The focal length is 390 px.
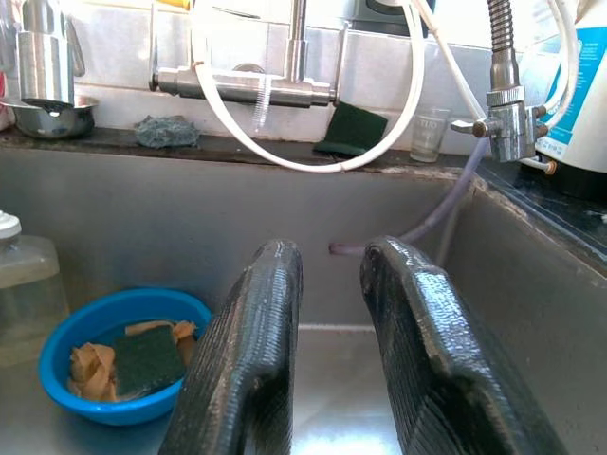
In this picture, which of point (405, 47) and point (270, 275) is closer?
point (270, 275)

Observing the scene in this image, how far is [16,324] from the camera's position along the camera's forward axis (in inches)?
15.61

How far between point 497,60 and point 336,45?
19.4 centimetres

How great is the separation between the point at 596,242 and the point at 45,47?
37.5cm

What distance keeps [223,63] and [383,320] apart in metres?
0.392

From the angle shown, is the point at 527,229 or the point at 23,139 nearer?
the point at 527,229

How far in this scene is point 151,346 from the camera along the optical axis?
16.33 inches

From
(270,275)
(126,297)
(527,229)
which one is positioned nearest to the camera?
(270,275)

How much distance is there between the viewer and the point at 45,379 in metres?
0.335

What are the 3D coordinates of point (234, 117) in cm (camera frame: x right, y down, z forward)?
(-7.5, -11.8, 40.4)

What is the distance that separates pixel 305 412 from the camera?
0.394m

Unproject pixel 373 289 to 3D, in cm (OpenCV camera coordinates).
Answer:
(1.7, 1.6, 9.5)

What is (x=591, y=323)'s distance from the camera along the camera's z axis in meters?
0.258

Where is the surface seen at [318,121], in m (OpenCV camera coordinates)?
(0.016, -0.123, 0.440)

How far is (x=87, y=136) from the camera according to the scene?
39.1 centimetres

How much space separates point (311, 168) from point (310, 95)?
0.243ft

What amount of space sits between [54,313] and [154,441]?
0.182 meters

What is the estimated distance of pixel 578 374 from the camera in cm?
26.7

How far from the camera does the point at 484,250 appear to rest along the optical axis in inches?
14.89

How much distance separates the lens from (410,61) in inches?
16.72

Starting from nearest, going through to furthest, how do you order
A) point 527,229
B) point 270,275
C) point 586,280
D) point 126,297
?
point 270,275, point 586,280, point 527,229, point 126,297

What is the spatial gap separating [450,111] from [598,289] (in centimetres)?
25.5

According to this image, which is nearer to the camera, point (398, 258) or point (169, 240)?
point (398, 258)
